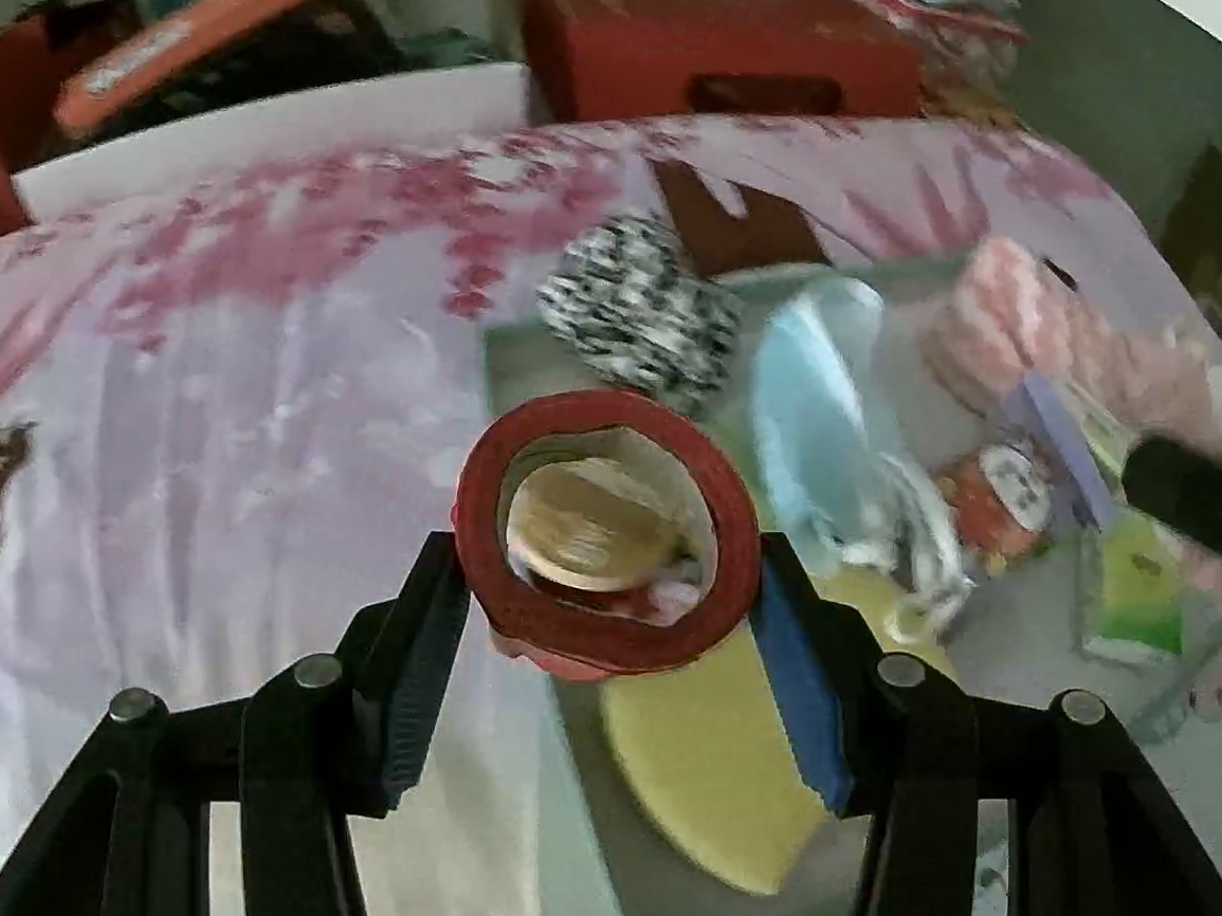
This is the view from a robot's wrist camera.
the red tape roll at (578, 644) grip opening: 5 centimeters
the red tape roll at (578, 644) → the pink blossom-print cloth at (236, 377) length: 23 centimeters
measured depth of the red tape roll at (578, 644): 10 centimeters
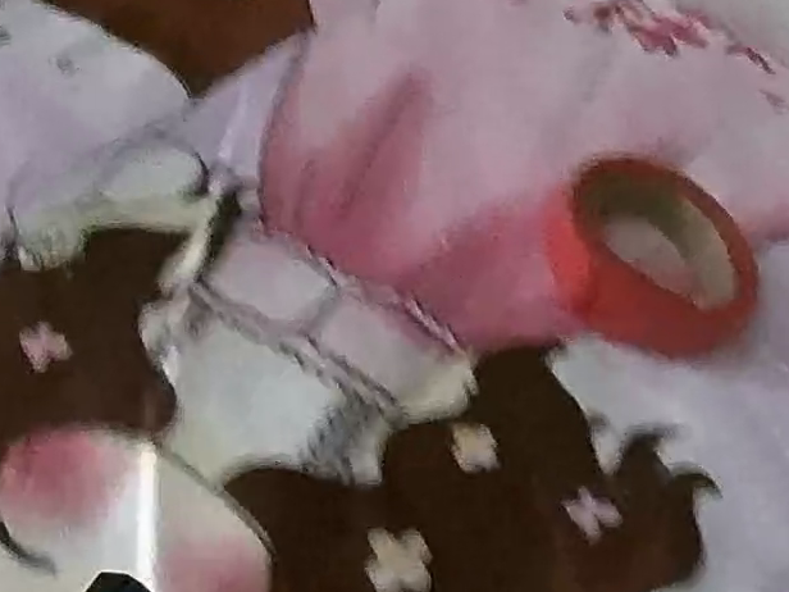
measured depth of the red tape roll at (630, 213): 21 centimeters
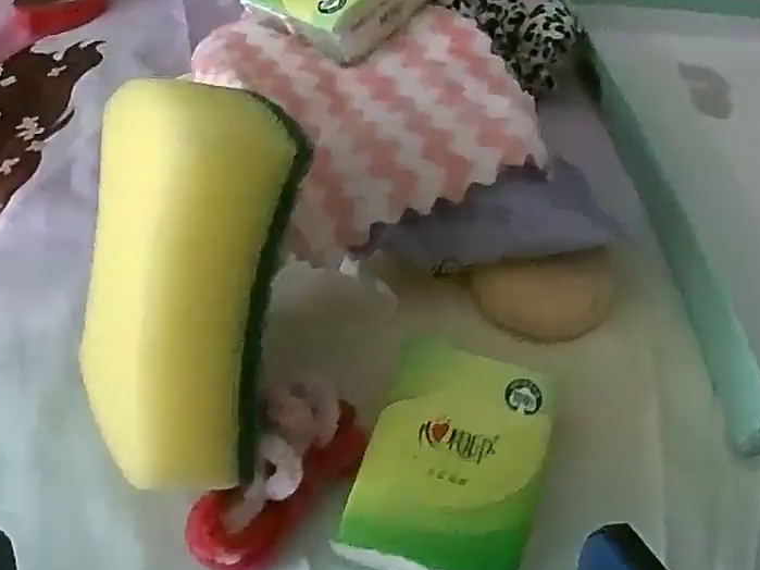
measured depth of the red tape roll at (51, 4): 33 centimeters
